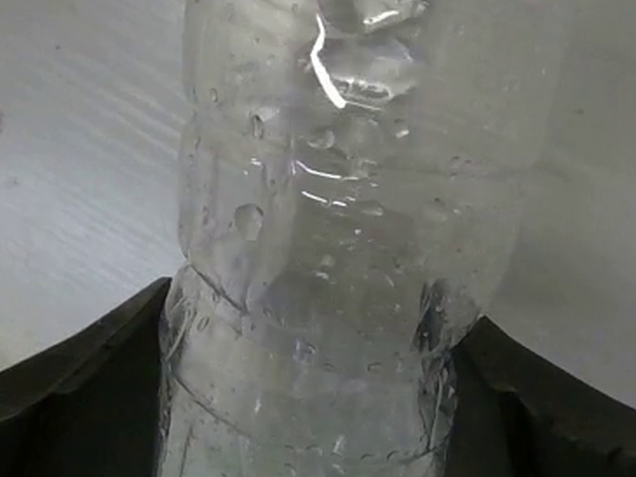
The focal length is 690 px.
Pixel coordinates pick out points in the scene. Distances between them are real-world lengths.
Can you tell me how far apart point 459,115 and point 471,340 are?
0.057 m

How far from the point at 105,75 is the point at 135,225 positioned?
38 mm

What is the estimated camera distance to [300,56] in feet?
0.458

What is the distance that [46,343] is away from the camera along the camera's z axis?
191 millimetres

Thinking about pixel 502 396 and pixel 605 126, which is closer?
pixel 502 396

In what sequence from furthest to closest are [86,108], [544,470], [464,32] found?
[86,108] → [464,32] → [544,470]

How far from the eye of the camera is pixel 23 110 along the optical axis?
0.174m

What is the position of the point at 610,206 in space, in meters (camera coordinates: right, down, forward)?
(0.065, -0.007, 0.150)

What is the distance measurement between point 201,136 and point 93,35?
0.038 m

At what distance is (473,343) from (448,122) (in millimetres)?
56

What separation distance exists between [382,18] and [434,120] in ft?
0.078

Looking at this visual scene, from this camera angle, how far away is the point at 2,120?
176 millimetres

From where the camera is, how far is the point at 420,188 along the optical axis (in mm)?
144

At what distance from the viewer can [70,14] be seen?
6.47 inches

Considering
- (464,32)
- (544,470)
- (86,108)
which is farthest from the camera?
(86,108)

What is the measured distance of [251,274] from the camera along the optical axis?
0.147 m

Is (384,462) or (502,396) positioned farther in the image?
(384,462)

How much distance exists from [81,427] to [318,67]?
0.274 ft

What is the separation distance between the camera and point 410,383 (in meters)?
0.147

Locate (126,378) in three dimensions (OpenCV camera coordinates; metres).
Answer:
(-0.030, 0.022, 0.107)

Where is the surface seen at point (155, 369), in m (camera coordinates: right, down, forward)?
(-0.029, 0.024, 0.125)

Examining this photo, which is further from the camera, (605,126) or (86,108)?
(86,108)

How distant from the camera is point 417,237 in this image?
144 mm
